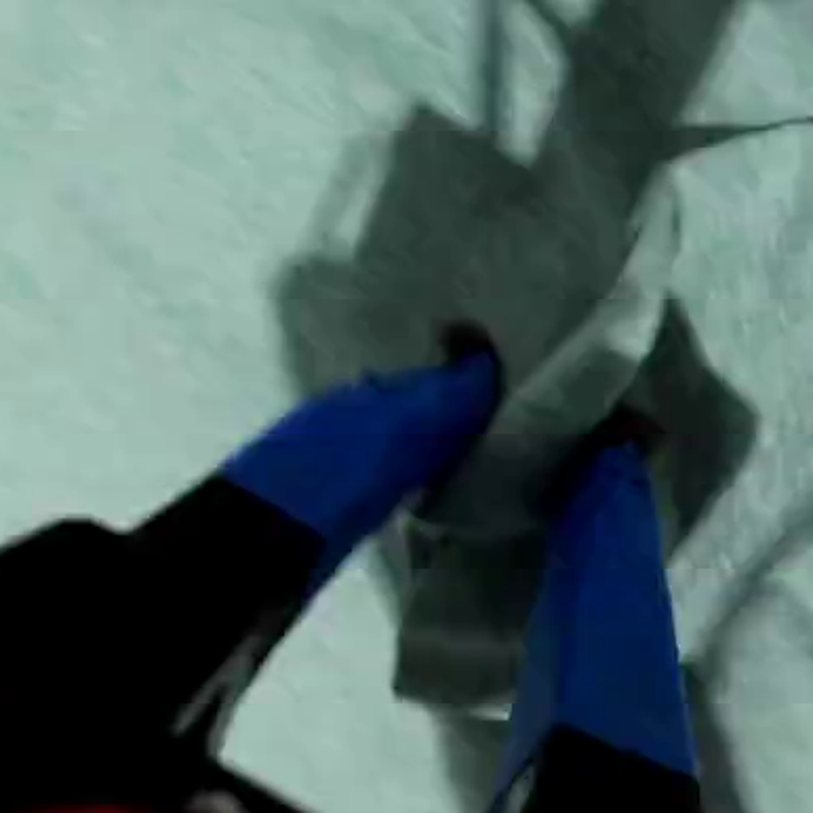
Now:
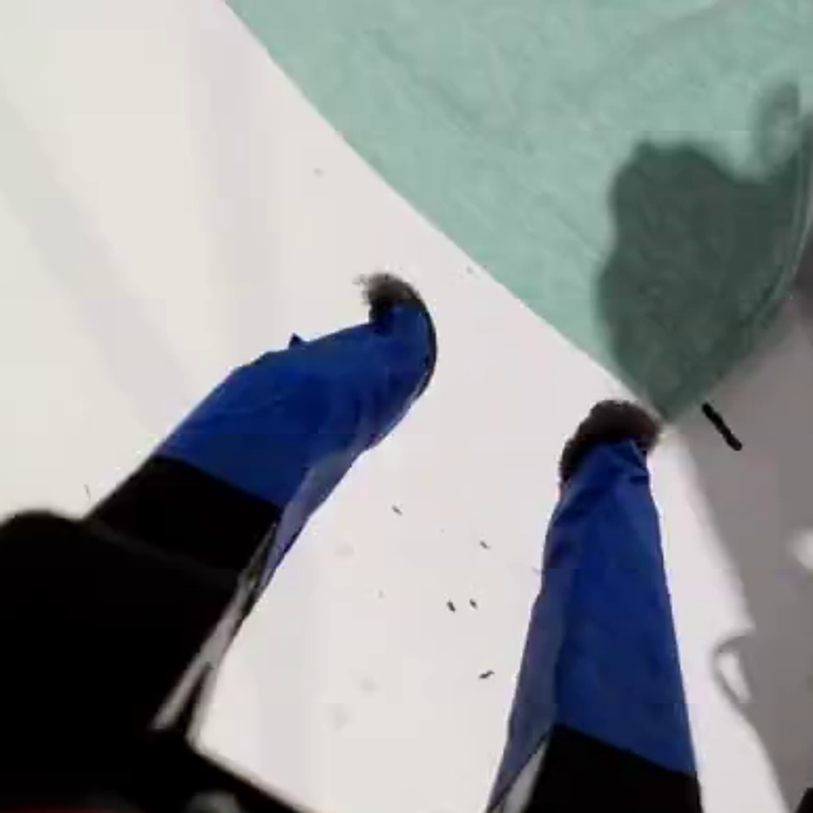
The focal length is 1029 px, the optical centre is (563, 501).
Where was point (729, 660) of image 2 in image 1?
out of view
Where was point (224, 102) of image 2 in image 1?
out of view
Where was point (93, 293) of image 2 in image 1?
out of view
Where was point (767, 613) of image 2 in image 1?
out of view
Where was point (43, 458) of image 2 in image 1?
out of view
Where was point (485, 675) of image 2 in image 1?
out of view
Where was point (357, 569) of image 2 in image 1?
out of view
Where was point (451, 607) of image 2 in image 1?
out of view
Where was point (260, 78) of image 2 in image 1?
out of view
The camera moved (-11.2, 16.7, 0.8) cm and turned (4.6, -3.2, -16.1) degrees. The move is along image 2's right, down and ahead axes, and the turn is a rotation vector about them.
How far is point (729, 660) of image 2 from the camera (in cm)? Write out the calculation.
In image 1: out of view, so can't triangulate
Estimated depth ~ 30.0 cm
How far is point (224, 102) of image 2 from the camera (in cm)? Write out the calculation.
In image 1: out of view, so can't triangulate
Estimated depth ~ 32.1 cm
